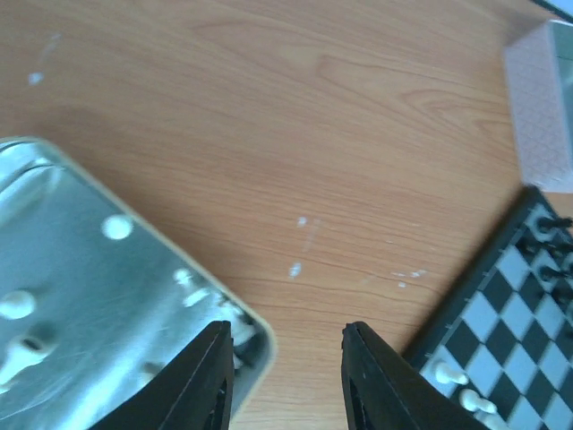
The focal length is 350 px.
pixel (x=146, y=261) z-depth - 23 centimetres.
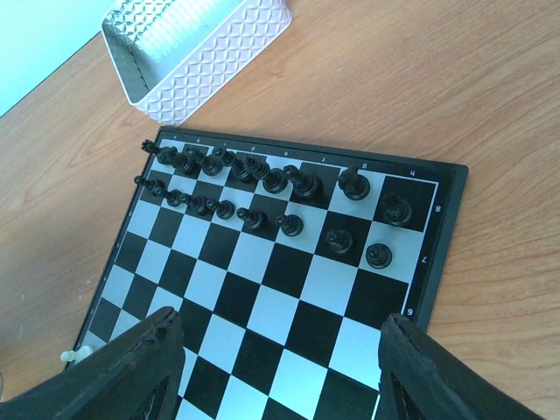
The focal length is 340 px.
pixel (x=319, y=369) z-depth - 21 centimetres.
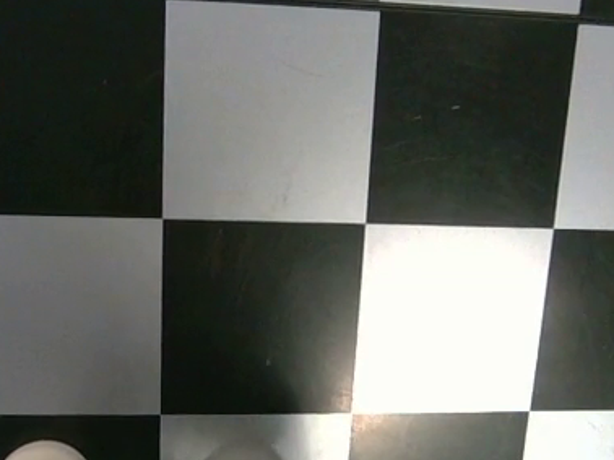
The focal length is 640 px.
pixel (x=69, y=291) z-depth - 9 centimetres.
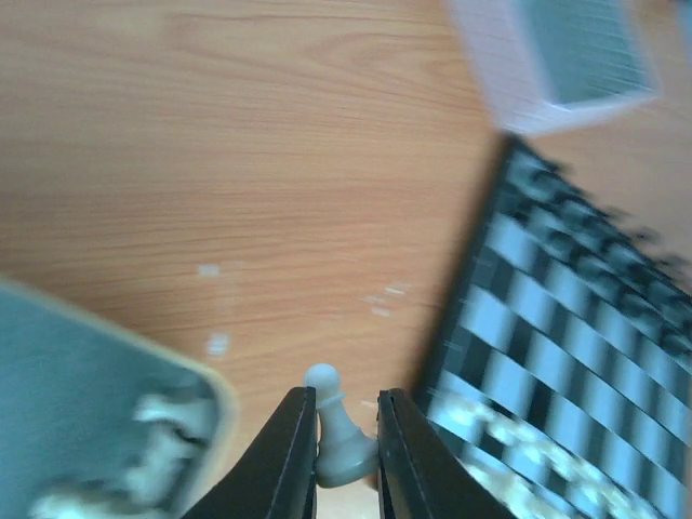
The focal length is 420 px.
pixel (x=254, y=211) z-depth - 24 centimetres.
